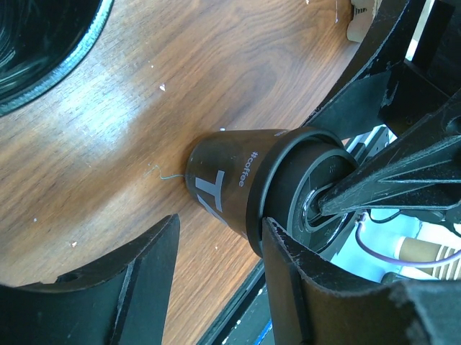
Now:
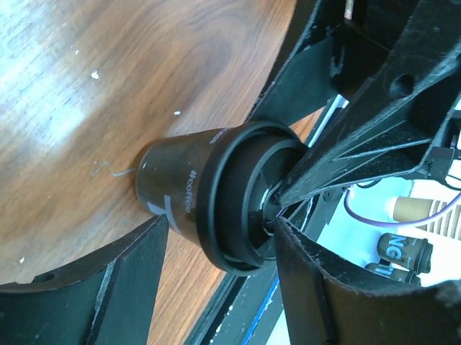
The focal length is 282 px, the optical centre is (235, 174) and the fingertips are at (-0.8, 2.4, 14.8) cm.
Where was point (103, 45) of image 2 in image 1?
[173, 63]
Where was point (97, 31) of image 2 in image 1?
[171, 51]
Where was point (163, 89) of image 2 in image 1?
[214, 107]
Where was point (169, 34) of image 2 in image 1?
[227, 59]
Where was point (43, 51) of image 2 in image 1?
[127, 63]
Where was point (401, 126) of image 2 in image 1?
[446, 164]
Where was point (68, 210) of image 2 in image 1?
[119, 204]
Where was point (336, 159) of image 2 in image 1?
[381, 180]
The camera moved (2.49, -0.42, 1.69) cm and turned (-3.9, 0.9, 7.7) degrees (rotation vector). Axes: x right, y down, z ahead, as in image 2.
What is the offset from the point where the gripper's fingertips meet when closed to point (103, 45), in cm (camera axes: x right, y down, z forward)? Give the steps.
Same point in image 1: (173, 63)
Lens distortion: small
Without the rotation = (173, 63) rotated by (3.9, -0.9, -7.7) degrees = (150, 50)
Parallax in x = 150 − 103 = 47 px
Pixels from centre = 150 − 235 = -85 px
Depth = (focal length × move right − pixels from centre × move ahead) / parallax = (282 × 2.49 − (-85) × 1.69) / 47 = (702.18 − (-143.65)) / 47 = 845.83 / 47 = 18.0 cm
Right of the camera ≈ -8.5 cm
Down from the camera ≈ -8.4 cm
From the fingertips = (right, down, depth) − fingertips = (-8.5, -8.4, 18.0) − (-0.8, 2.4, 14.8) = (-7.7, -10.8, 3.2) cm
Between the fingers? no
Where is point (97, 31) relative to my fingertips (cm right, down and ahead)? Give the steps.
Same point in image 1: (171, 51)
Lens distortion: small
Without the rotation = (171, 51) rotated by (3.9, -0.9, -7.7) degrees = (146, 37)
Parallax in x = 146 − 97 = 49 px
Pixels from centre = 146 − 235 = -89 px
Depth = (focal length × move right − pixels from centre × move ahead) / parallax = (282 × 2.49 − (-89) × 1.69) / 49 = (702.18 − (-150.41)) / 49 = 852.59 / 49 = 17.4 cm
Right of the camera ≈ -8.6 cm
Down from the camera ≈ -9.0 cm
From the fingertips = (right, down, depth) − fingertips = (-8.6, -9.0, 17.4) − (-0.8, 2.4, 14.8) = (-7.8, -11.4, 2.6) cm
Between the fingers? no
